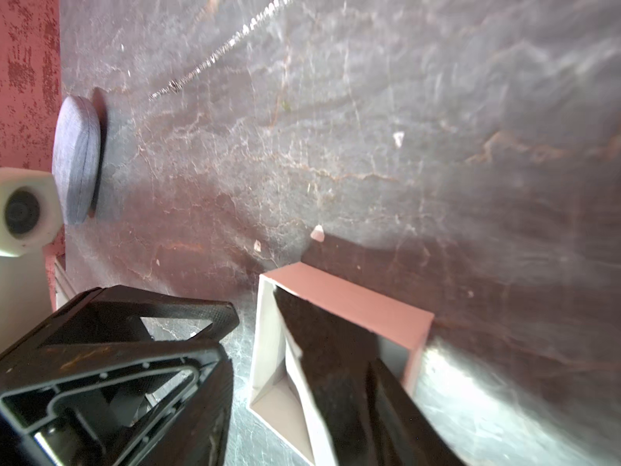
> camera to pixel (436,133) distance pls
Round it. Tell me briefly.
The camera is 4 in from pixel (436,133).
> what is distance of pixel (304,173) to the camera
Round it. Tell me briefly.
It's roughly 6 in from the lens.
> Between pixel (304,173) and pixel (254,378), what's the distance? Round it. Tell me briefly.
About 4 in, straight-line.
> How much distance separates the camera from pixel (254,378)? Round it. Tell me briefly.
It's about 5 in away.
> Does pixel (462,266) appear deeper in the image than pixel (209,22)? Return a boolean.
false
